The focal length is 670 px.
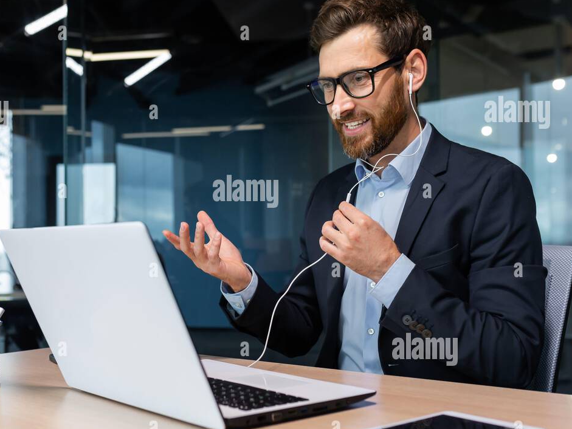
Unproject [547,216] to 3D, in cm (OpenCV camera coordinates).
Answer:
(148, 1, 392)

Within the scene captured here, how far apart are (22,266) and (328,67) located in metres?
0.98

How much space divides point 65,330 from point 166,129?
2987 millimetres

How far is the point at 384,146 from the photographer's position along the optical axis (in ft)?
5.81

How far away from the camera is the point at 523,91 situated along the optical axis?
13.0ft

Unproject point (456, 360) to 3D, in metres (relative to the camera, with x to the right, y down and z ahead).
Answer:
(0.34, 0.29, 1.38)

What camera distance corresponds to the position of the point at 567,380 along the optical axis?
3900mm

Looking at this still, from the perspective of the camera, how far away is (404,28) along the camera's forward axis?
5.84ft

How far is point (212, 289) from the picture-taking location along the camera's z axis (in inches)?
154

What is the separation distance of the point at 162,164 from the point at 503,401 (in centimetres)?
310

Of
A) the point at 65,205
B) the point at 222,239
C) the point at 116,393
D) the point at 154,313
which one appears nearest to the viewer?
the point at 154,313

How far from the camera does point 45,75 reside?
3974mm

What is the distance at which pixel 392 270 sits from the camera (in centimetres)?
136

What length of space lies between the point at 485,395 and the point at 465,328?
0.24m

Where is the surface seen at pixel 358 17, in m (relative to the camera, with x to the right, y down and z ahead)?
(0.19, -0.51, 1.75)

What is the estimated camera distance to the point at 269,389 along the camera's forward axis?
3.52 ft

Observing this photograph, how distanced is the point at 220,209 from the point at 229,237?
17 cm

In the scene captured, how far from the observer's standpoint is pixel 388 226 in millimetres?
1764

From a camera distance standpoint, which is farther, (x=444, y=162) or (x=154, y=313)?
(x=444, y=162)

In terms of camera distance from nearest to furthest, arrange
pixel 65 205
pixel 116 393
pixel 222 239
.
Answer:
pixel 116 393 → pixel 222 239 → pixel 65 205

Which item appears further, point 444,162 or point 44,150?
point 44,150

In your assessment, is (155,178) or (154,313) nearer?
(154,313)

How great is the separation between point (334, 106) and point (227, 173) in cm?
223
